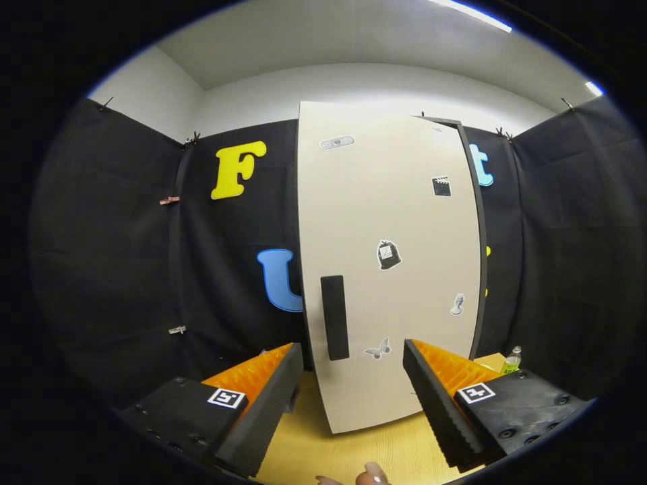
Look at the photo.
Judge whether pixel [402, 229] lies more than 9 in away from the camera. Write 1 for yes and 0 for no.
1

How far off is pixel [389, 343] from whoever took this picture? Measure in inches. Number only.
13.4

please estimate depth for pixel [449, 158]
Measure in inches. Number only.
14.5

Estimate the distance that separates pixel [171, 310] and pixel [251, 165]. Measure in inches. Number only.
33.7

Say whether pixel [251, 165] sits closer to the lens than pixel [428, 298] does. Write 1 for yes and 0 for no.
0

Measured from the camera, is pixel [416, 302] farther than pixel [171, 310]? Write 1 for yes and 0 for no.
0

